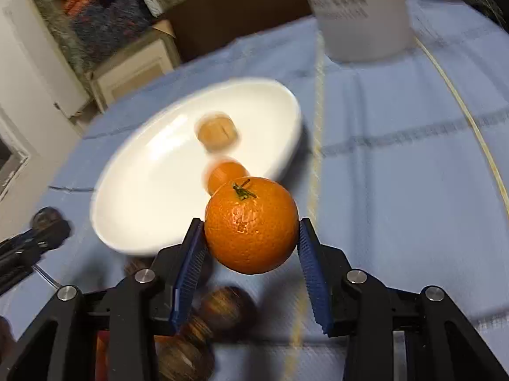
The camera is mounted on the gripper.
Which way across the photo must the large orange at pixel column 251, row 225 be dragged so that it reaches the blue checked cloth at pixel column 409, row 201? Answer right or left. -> right
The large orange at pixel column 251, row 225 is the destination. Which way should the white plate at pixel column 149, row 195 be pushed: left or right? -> right
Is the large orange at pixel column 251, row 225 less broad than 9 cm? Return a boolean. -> true
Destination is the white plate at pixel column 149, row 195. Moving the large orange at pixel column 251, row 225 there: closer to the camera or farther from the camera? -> farther
